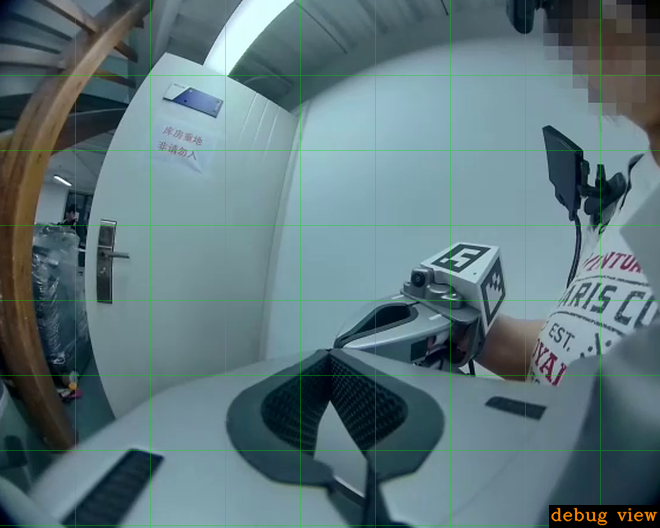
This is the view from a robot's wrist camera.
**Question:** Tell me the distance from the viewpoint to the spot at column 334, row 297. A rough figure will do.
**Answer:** approx. 764 mm

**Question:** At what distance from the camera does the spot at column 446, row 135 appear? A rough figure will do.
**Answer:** approx. 518 mm

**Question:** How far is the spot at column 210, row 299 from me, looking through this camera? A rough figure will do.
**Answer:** approx. 796 mm

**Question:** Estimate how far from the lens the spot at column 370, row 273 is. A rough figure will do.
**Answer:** approx. 678 mm

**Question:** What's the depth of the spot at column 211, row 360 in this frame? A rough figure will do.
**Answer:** approx. 813 mm

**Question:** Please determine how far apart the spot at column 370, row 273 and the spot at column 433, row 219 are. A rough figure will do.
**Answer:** approx. 303 mm

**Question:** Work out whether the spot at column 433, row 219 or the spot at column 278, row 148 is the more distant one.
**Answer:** the spot at column 278, row 148

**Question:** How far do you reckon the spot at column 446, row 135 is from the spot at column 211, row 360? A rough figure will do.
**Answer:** approx. 1532 mm

